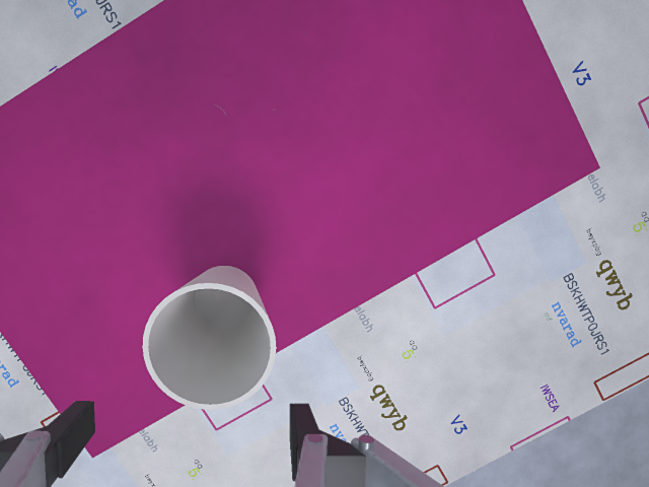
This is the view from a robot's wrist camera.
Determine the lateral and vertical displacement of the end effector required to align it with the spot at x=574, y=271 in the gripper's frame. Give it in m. 0.255 to the right / 0.018 up
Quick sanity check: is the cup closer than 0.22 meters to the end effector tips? yep
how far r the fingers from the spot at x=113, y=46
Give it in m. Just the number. 0.256
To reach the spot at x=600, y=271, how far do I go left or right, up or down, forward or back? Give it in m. 0.275 to the right / 0.018 up / 0.180 forward
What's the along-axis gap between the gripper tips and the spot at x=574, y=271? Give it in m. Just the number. 0.180
